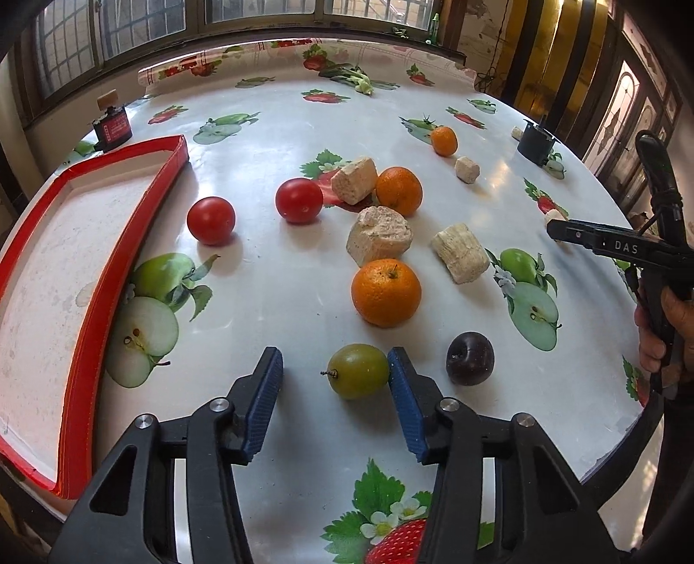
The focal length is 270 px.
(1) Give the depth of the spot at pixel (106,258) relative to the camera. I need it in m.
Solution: 0.147m
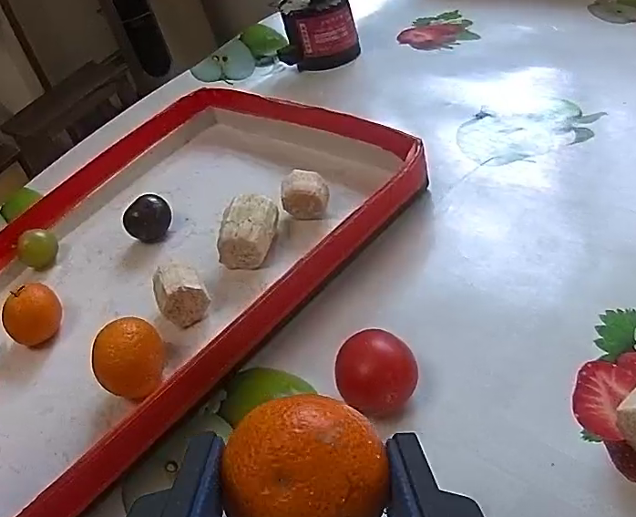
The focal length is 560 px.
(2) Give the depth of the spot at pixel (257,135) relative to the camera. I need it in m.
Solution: 0.387m
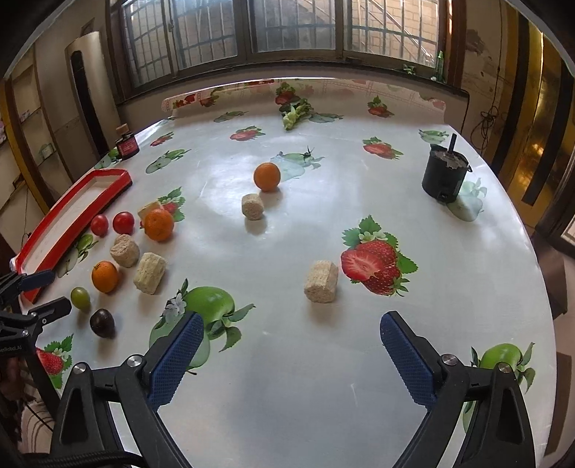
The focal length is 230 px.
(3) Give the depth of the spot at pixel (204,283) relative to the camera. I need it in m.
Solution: 0.197m
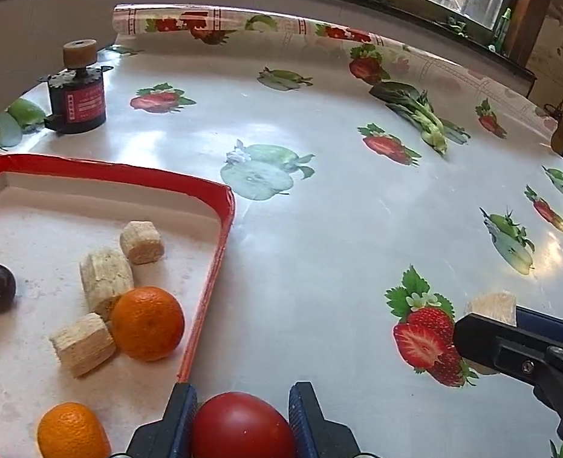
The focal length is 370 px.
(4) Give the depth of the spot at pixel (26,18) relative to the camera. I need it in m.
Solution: 1.104m
